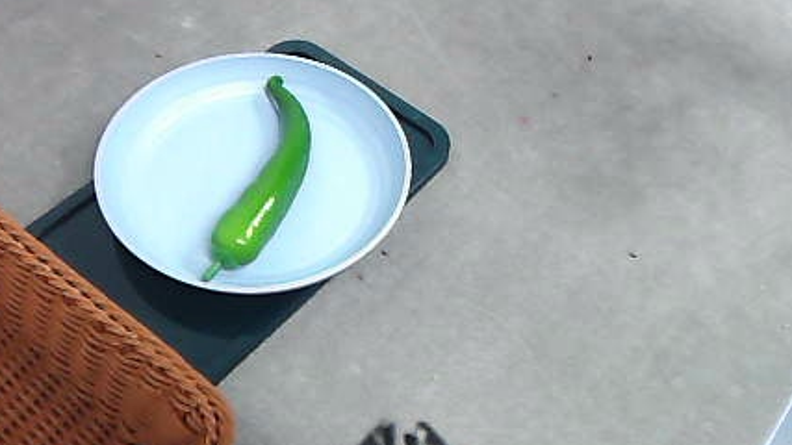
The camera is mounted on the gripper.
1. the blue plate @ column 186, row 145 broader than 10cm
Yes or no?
Yes.
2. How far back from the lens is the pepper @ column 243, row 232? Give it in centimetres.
I'd say 51.2cm.
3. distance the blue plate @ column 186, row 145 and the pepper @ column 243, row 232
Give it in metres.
0.105m
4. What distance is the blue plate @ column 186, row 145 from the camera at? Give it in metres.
The depth is 0.578m.
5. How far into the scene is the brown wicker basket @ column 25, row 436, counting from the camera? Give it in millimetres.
Its depth is about 450mm.
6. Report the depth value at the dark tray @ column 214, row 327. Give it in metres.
The camera is 0.504m from the dark tray @ column 214, row 327.
